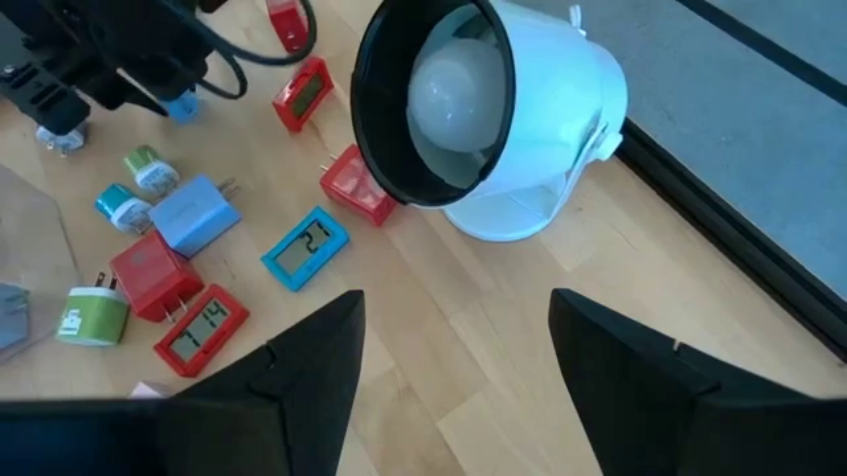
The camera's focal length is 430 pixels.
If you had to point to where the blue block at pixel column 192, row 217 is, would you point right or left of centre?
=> left
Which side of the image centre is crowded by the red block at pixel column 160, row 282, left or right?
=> left
